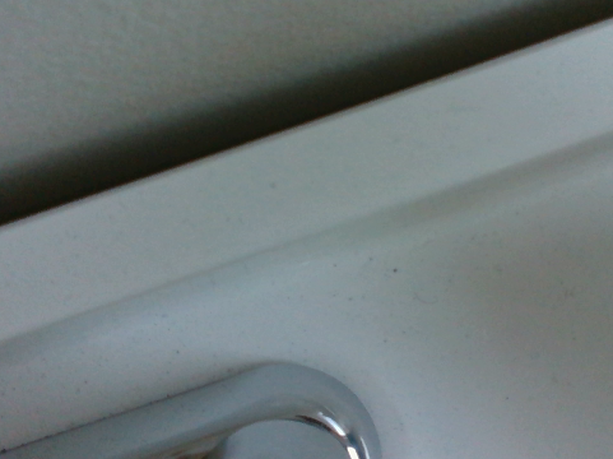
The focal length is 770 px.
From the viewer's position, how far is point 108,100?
0.628 ft

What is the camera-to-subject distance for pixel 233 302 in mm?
189

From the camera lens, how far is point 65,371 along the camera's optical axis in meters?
0.190

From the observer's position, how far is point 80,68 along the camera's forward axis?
0.191 meters

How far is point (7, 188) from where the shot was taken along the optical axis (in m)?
0.193

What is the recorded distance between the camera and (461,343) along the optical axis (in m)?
0.189

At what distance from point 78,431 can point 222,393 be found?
0.117ft

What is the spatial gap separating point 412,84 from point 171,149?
0.203 feet

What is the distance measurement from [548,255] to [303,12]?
0.085 meters

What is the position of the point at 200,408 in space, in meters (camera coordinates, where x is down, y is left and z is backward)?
(0.041, 0.024, -0.182)

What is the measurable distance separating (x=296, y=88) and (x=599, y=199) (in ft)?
0.262

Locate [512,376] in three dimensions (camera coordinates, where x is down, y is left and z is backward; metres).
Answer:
(0.036, -0.051, -0.190)

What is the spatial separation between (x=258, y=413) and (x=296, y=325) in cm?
2.5

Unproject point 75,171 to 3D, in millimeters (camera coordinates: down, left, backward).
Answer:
(-14, 56, -193)

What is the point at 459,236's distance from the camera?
0.617ft

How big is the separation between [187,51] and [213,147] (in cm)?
2.4

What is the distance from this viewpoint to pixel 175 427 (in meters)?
0.178

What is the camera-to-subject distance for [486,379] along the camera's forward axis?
0.622 ft
